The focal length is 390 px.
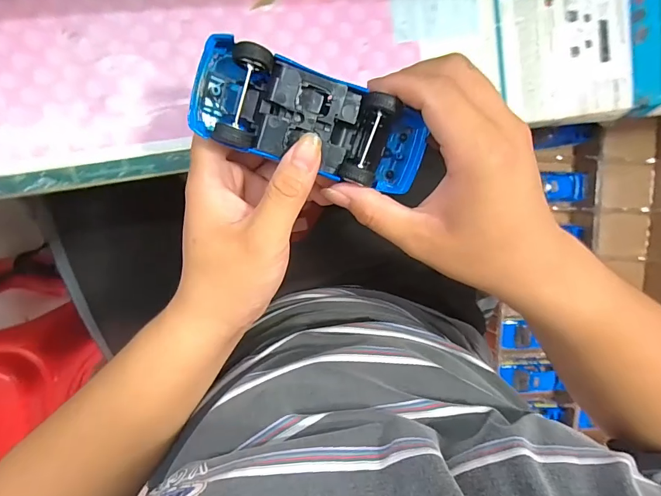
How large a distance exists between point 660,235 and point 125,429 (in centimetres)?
83.2

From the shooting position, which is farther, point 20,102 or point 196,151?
point 20,102

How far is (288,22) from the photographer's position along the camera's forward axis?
0.291m

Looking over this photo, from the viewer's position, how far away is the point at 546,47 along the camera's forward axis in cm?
32.9

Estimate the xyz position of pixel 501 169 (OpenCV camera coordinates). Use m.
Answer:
(0.082, -0.038, 0.195)

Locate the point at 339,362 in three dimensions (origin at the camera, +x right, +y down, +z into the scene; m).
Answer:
(0.005, 0.080, 0.275)

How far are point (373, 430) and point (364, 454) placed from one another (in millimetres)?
15

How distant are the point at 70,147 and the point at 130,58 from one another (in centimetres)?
7.6

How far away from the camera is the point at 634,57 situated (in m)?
0.346

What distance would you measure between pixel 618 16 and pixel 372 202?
0.294m

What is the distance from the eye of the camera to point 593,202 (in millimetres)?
651

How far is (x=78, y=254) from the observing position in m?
0.414

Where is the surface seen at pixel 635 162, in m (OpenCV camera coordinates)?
(0.543, -0.152, 0.738)

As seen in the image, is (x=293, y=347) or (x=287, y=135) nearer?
(x=287, y=135)

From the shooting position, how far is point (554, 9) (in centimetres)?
32.9

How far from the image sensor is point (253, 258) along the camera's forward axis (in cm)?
20.8

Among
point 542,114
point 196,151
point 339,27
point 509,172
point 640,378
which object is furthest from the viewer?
point 542,114

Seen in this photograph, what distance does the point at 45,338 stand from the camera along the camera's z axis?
52.5cm

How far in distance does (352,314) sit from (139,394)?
182 millimetres

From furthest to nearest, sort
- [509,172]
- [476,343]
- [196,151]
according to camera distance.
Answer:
[476,343] → [196,151] → [509,172]

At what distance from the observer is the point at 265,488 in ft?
0.676

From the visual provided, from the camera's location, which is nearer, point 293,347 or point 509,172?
point 509,172

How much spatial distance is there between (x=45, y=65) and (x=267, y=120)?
0.184 metres
